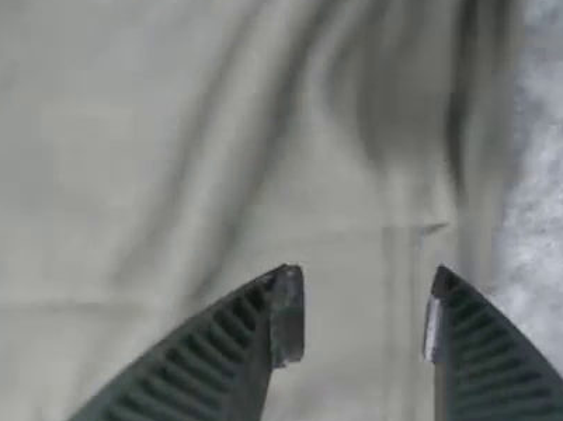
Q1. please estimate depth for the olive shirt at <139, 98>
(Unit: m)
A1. Close to 0.171 metres.

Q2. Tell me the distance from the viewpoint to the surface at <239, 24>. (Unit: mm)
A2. I'd say 159 millimetres.

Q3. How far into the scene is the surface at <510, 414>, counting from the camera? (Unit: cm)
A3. Somewhere near 8.9 centimetres.

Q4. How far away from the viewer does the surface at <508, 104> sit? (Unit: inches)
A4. Close to 6.3 inches.

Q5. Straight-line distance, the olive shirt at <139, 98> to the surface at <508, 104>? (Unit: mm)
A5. Just about 97 millimetres.

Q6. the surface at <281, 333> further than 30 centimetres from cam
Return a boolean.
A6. false

